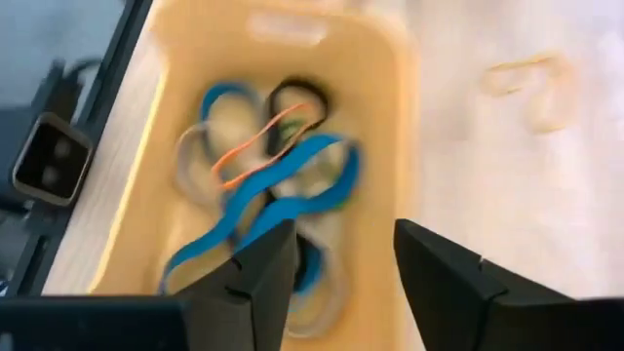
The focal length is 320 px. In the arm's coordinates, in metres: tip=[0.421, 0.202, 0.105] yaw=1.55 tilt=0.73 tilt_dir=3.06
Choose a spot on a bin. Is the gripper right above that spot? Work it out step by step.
Bin: at (256, 42)
Spot straight below the gripper: (322, 259)
Offset right in the image ≈ -0.045 m
Offset up in the image ≈ 0.128 m
Image right, in the arm's axes = (cos(yaw), sin(yaw)) = (cos(1.55), sin(1.55)) = (0.021, 1.000)
Image up, in the arm's axes = (-sin(yaw), cos(yaw)) = (-1.000, 0.021)
Move = offset right × image right + offset up × image up = -0.045 × (0.021, 1.000) + 0.128 × (-1.000, 0.021) = (-0.129, -0.042) m
Goal = tip + move = (0.421, 0.202) + (-0.129, -0.042) = (0.292, 0.160) m
Length of the move = √((-0.129)² + (-0.042)²) = 0.136 m
Lined up (within 0.02 m)? 0.136 ≥ 0.02, so no
